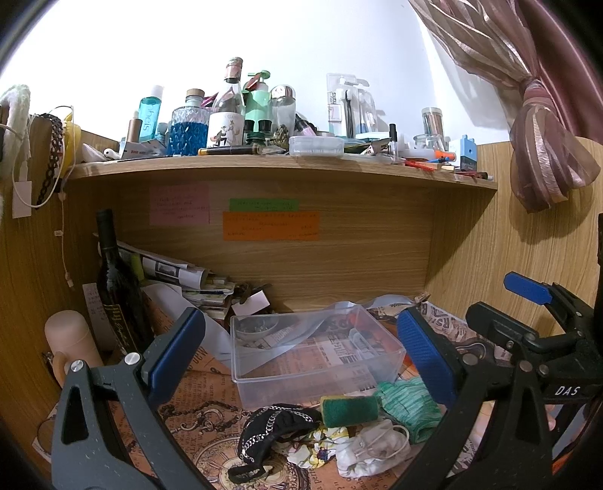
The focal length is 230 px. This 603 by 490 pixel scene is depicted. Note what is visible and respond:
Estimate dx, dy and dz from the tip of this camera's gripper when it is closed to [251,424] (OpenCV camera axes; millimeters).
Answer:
(-53, 159, 56)

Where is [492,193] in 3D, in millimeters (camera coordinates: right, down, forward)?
(385, -99, 340)

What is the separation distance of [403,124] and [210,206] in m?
0.517

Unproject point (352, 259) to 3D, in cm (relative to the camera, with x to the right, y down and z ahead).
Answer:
(12.1, 4.0, 53.8)

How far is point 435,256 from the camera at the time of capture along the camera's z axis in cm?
54.0

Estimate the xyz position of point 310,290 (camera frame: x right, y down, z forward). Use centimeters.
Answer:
(2.1, 11.1, 53.5)

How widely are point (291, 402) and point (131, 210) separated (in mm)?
503

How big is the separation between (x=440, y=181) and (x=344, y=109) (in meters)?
0.250

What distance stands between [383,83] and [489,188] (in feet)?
1.245

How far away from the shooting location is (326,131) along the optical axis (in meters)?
0.477

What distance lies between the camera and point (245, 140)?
306mm

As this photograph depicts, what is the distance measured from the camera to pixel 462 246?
0.439 m

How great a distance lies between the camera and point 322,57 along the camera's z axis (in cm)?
44.1

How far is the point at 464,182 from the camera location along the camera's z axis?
1.007 ft

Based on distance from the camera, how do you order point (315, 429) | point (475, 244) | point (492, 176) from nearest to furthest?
point (315, 429) → point (492, 176) → point (475, 244)

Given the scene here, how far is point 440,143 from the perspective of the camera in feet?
1.282

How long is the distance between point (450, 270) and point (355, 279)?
0.808 ft

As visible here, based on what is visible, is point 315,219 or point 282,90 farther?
point 315,219

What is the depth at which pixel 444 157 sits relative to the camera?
0.334 meters

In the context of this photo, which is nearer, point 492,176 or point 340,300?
point 492,176

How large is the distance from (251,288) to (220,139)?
299mm

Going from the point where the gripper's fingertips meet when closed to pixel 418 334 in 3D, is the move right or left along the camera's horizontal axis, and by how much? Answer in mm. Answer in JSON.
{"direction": "right", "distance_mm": 52}

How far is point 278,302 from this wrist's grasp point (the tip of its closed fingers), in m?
0.413

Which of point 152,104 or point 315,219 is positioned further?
point 315,219

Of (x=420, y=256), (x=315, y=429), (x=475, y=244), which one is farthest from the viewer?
(x=420, y=256)

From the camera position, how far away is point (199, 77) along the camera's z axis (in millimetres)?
407

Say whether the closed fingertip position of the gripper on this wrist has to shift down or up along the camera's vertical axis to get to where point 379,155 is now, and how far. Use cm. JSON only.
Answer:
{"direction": "up", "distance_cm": 15.4}
